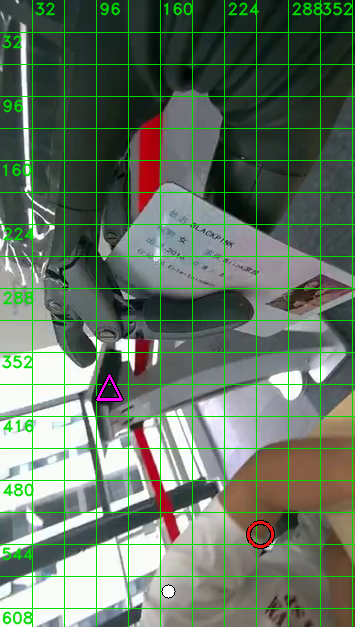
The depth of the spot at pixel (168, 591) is 57.5 centimeters.
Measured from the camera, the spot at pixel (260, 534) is 54.3 centimeters away.
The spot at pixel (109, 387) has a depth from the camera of 128.4 centimeters.
